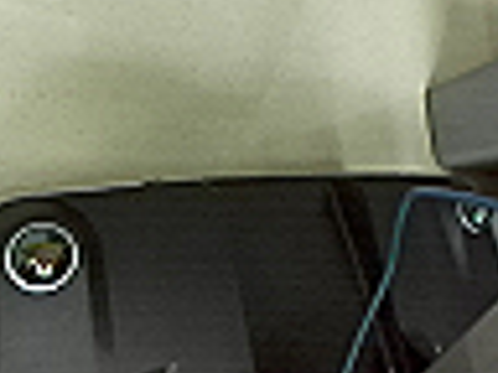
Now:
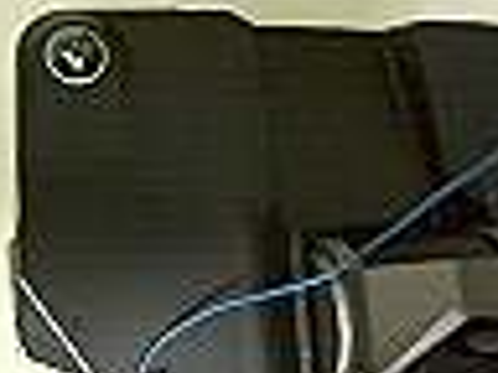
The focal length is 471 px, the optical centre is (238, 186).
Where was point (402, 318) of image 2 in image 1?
out of view
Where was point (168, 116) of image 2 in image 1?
[144, 314]
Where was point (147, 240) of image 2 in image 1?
out of view
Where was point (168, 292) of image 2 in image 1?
out of view
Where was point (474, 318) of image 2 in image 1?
out of view
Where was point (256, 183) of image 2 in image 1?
out of view
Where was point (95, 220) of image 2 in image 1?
out of view
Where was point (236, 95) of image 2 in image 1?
[212, 281]
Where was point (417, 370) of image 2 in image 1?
out of view
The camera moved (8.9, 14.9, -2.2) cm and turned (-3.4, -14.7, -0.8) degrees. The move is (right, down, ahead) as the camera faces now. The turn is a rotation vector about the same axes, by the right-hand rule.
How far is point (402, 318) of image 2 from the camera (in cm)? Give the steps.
Match in image 1: out of view, so can't triangulate
Estimated depth ≈ 31.6 cm
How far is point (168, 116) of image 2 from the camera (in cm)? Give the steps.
Match in image 1: (144, 314)
Lens distortion: small
Corrected for the turn = (144, 314) rotated by (3.4, 14.7, 0.8) degrees = (265, 282)
Disparity in y = 282 - 116 = 166 px
Pixels from centre = 282 - 186 = 96 px
Depth = (focal length * move down - pixels from centre * move ahead) / disparity = (471 * 14.9 - 96 * (-2.2)) / 166 = (7017.9 - (-211.2)) / 166 = 7229.1 / 166 = 43.5 cm
